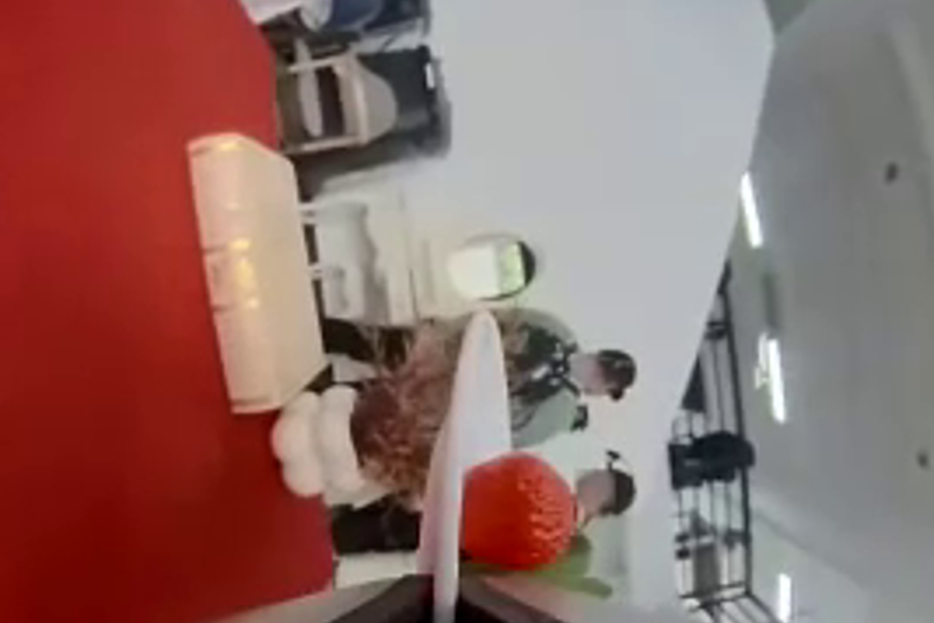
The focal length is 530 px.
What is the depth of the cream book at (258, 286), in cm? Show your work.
Real span ~ 21.8 cm
Edge pixels: (236, 135), (278, 412)
Span in the image = sqrt((278 - 236)**2 + (412 - 135)**2) = 280 px
Distance from the camera = focal length * real span / span in the image = 530 * 21.8 / 280 = 41.3 cm
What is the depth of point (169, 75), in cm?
35.6
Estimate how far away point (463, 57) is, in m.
3.275
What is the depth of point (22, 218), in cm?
20.4
